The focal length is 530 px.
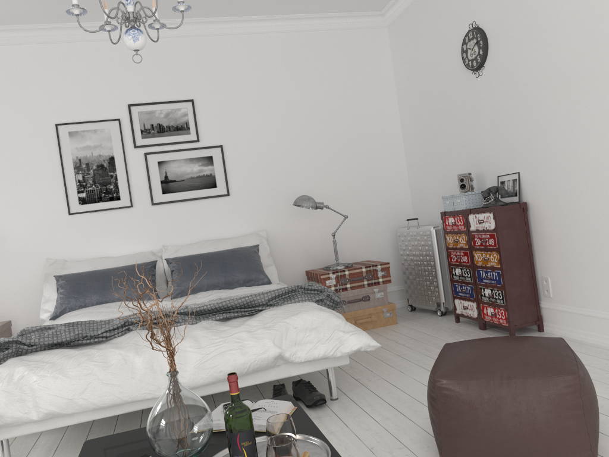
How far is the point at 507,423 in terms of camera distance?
1.86 m

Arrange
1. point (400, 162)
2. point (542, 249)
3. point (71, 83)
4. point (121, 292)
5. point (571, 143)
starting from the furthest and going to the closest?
point (400, 162)
point (71, 83)
point (121, 292)
point (542, 249)
point (571, 143)

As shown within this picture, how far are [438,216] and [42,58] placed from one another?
3.86 metres

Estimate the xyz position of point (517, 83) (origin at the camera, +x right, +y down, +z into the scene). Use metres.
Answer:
(1.49, -1.02, 3.70)

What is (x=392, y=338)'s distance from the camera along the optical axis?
4.17 m

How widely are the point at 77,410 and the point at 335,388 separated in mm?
1338

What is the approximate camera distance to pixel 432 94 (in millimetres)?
4821

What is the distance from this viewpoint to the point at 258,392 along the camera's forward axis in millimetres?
3305

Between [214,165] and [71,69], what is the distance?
4.94ft

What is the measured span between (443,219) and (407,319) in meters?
1.02

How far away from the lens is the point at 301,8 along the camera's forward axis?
198 inches

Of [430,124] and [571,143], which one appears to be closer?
[571,143]

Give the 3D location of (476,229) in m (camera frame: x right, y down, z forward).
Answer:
(1.29, 0.01, 3.94)

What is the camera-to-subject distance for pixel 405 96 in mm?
5321

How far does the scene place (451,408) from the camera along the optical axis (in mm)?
1963

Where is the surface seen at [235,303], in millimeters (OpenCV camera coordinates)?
(-410, 446, 3149)

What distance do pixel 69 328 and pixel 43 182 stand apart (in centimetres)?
216

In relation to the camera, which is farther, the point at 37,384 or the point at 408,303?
the point at 408,303

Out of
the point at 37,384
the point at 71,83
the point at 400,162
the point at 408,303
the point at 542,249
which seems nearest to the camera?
the point at 37,384

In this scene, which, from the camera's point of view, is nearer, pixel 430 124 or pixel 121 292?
pixel 121 292

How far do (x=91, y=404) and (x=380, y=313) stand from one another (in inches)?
107

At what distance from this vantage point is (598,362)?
2971 mm

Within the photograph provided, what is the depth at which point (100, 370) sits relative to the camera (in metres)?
2.55
